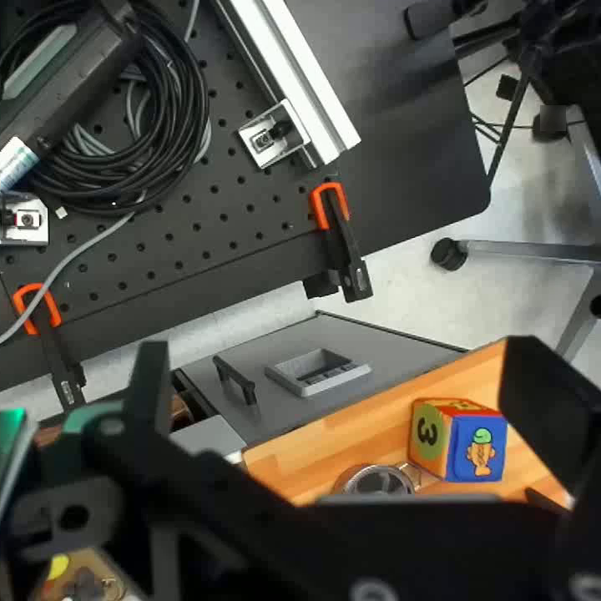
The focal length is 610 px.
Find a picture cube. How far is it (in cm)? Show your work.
Position in the image: (457, 439)
Endpoints: (409, 438), (506, 444)
Size in the image = √((506 − 409)² + (444 − 438)²) = 97 px
Real size ≈ 10.5 cm
Depth = focal length × real size / size in the image = 610 × 10.5 / 97 = 66.0 cm
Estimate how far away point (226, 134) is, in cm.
54.1
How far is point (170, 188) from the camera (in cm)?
51.6
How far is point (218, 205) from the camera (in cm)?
54.9
